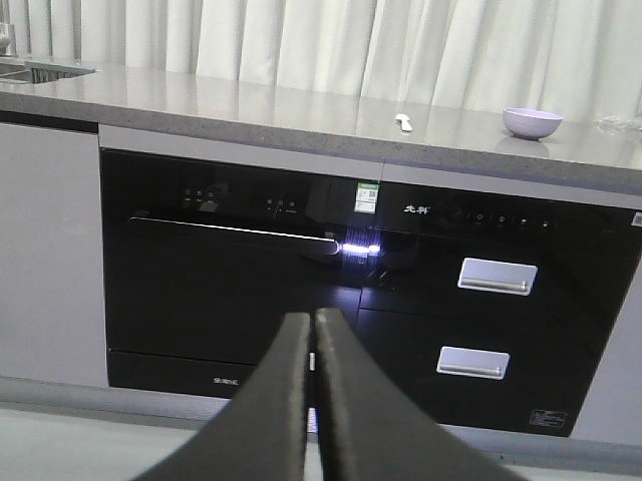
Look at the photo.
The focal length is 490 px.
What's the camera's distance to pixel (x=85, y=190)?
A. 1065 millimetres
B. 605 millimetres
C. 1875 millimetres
A
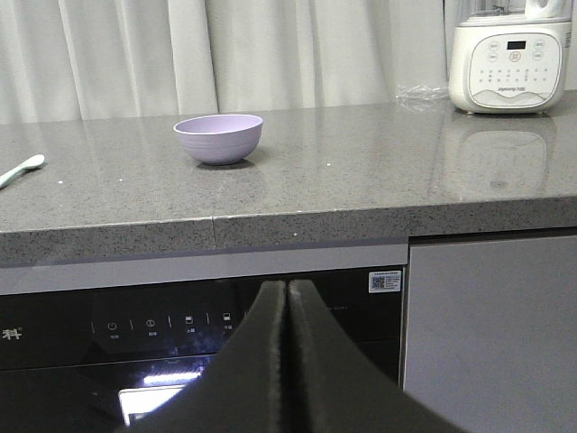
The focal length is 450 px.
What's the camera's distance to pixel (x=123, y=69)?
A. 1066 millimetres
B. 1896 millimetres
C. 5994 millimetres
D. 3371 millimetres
A
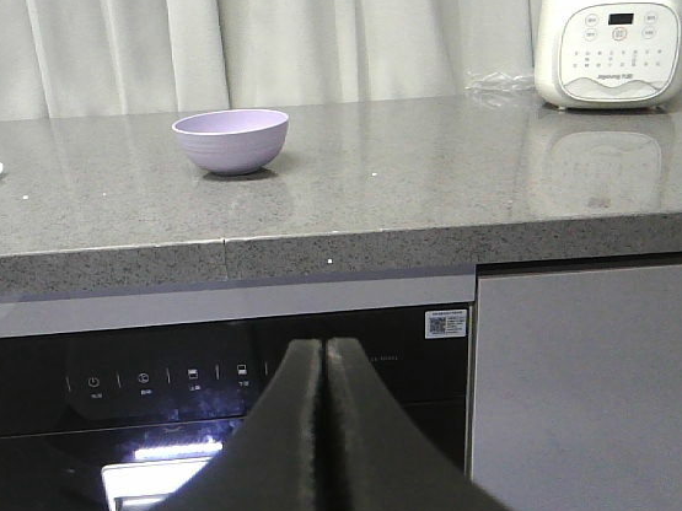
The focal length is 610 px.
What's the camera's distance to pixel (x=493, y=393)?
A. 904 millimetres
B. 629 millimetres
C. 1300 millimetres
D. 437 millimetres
B
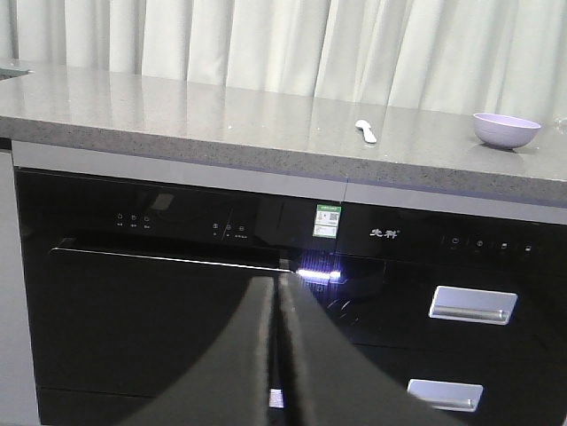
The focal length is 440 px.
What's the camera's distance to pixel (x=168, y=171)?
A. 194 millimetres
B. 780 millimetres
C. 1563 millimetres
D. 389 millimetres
B
